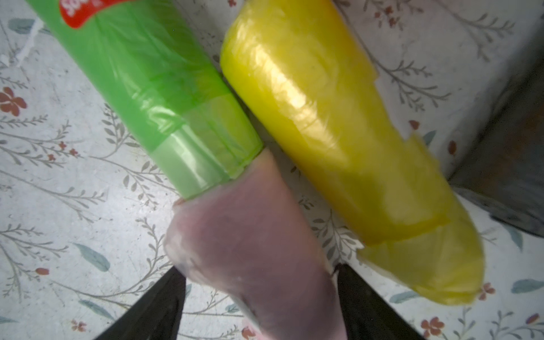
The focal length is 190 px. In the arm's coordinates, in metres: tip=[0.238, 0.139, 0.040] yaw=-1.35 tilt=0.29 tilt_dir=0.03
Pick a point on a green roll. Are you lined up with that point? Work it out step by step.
Green roll: at (135, 48)
Where the gripper would land: (262, 238)
Offset right in the picture ≈ -0.044 m
Offset up in the picture ≈ 0.091 m
Picture right, in the arm's axes = (cos(yaw), sin(yaw)) = (cos(-1.35), sin(-1.35)) = (0.219, -0.976)
Picture up, in the arm's axes = (-sin(yaw), cos(yaw)) = (0.976, 0.219)
Move = offset right × picture right + offset up × picture up = -0.044 × (0.219, -0.976) + 0.091 × (0.976, 0.219) = (0.079, 0.063) m
Goal = tip + move = (0.238, 0.139) + (0.079, 0.063) = (0.317, 0.202) m
Distance to move = √(0.079² + 0.063²) = 0.101 m
Lined up (within 0.02 m)? 0.101 ≥ 0.02, so no
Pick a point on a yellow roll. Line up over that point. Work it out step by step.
Yellow roll: at (299, 71)
Where the gripper would land: (262, 238)
Offset right in the picture ≈ 0.011 m
Offset up in the picture ≈ 0.085 m
Picture right, in the arm's axes = (cos(yaw), sin(yaw)) = (cos(-1.35), sin(-1.35)) = (0.219, -0.976)
Picture up, in the arm's axes = (-sin(yaw), cos(yaw)) = (0.976, 0.219)
Move = offset right × picture right + offset up × picture up = 0.011 × (0.219, -0.976) + 0.085 × (0.976, 0.219) = (0.085, 0.008) m
Goal = tip + move = (0.238, 0.139) + (0.085, 0.008) = (0.323, 0.147) m
Distance to move = √(0.085² + 0.008²) = 0.085 m
Already lined up (within 0.02 m)? 0.085 ≥ 0.02, so no
